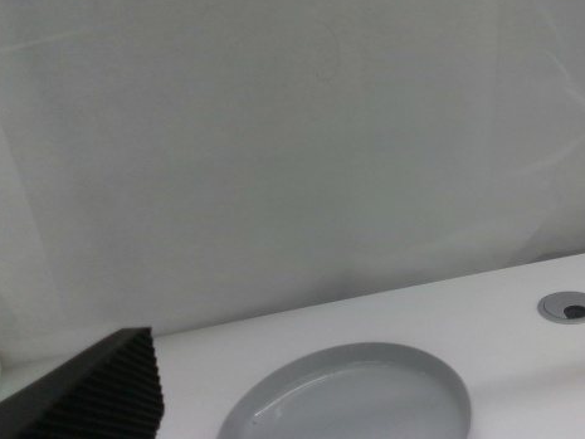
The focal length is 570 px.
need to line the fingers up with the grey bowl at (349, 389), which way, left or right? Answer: left
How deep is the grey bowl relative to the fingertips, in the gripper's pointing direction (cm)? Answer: 29.2 centimeters
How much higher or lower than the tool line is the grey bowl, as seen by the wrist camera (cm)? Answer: down by 22.6 centimeters
